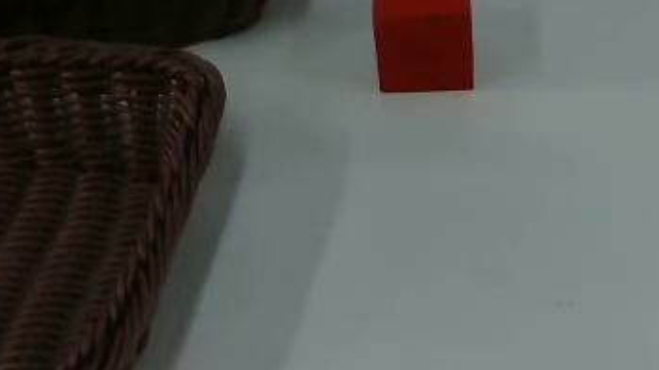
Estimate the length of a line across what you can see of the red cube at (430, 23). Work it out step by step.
Actual size ≈ 4.7 cm
Opposite edges: (374, 26), (470, 21)
Size in the image = √((470 - 374)² + (26 - 21)²) = 96 px
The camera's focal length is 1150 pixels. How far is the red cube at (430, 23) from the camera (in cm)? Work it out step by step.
Distance from the camera = focal length · actual size / size in the image = 1150 · 4.7 / 96 = 56.3 cm
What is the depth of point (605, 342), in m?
0.48
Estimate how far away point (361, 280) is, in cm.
51.4
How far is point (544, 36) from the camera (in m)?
0.62
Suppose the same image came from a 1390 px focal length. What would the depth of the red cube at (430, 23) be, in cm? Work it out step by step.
Distance from the camera = focal length · actual size / size in the image = 1390 · 4.7 / 96 = 68.1 cm
